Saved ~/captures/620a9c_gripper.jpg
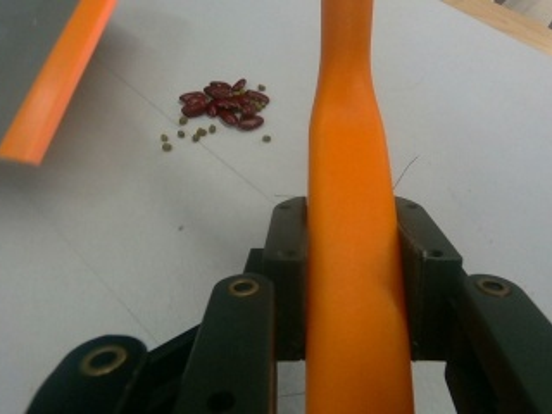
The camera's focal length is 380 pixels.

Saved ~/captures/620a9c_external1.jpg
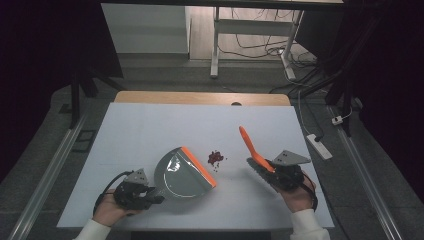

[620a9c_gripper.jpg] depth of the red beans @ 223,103 25.1 cm.
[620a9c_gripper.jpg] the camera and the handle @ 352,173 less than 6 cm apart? No.
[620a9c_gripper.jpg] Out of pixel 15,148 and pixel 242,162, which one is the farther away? Pixel 242,162.
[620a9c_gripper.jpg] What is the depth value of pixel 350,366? 7.3 cm.
